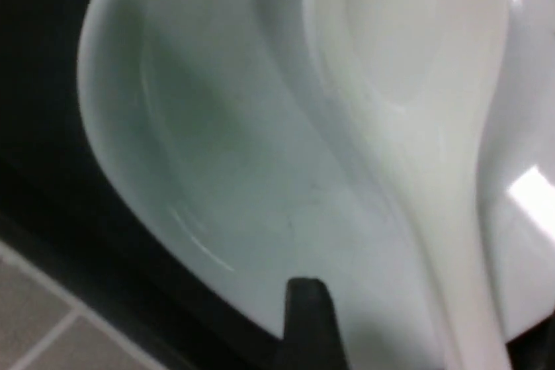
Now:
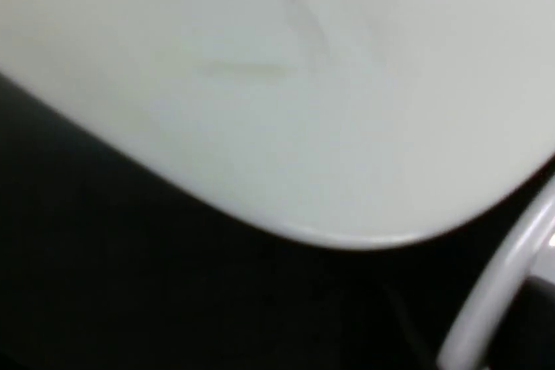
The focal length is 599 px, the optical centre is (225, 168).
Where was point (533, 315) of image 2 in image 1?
on the gripper
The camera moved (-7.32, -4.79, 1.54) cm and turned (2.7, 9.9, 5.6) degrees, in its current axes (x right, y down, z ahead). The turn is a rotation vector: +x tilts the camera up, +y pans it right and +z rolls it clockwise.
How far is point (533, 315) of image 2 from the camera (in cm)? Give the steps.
Same point in image 1: it moves with the camera, so can't triangulate
Estimated depth ≈ 9.7 cm
